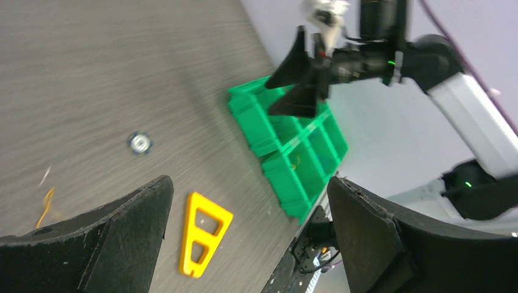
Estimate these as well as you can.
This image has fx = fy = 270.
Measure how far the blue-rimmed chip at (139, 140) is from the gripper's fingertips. 340 millimeters.
